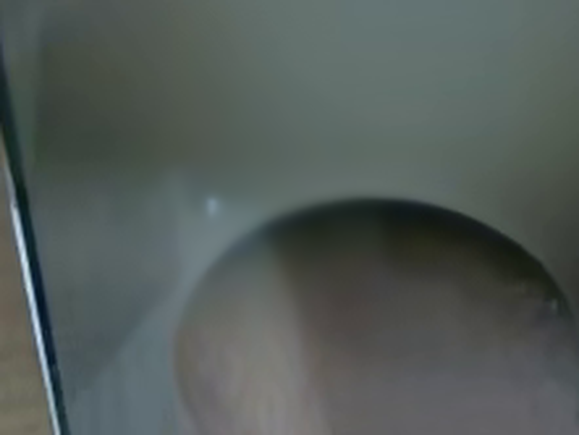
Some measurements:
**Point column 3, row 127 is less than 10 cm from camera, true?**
Yes.

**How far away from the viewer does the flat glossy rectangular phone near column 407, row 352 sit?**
9.5 cm.

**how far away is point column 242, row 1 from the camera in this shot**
7.8 cm.

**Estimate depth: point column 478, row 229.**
8.6 cm.

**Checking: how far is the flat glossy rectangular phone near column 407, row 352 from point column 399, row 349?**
0.1 cm.

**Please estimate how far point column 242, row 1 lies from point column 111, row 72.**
1.4 cm.

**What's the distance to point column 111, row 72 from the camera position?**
8.3 cm.

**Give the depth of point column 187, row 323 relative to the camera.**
9.5 cm.

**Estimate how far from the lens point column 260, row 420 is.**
10.1 cm.

